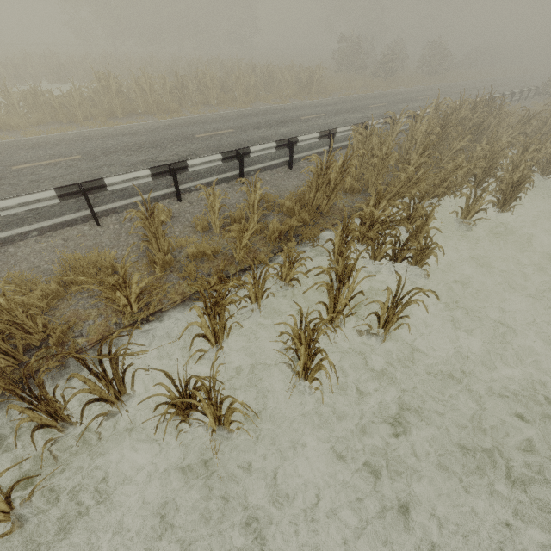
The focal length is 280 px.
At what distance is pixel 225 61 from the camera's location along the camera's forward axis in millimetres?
22688

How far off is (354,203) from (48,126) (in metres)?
13.8

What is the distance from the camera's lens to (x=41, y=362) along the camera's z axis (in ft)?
13.1

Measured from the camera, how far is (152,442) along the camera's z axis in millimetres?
3822

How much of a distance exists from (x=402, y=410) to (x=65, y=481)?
471cm

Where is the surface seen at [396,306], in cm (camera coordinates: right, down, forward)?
(191, 48, 434)

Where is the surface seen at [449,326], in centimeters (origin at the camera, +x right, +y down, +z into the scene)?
(352, 104, 557)

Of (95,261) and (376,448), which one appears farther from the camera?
(95,261)

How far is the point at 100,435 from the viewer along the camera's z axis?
3.87 meters

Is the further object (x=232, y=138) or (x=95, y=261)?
(x=232, y=138)

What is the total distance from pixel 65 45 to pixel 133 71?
34369 millimetres

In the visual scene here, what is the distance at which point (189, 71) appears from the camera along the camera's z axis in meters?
22.0

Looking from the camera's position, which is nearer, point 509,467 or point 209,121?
point 509,467

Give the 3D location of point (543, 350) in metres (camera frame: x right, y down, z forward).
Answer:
(5.08, 1.43, 5.22)

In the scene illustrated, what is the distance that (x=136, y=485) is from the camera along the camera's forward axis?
3.46 meters

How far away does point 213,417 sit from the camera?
10.6 feet

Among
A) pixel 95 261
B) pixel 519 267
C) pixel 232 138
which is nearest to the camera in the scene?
pixel 95 261

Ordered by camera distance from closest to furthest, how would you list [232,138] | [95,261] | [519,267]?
1. [95,261]
2. [519,267]
3. [232,138]

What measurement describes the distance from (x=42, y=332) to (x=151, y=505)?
2.80m

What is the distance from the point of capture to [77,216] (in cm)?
637

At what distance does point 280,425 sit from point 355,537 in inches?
57.7

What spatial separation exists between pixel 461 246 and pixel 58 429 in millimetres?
9418
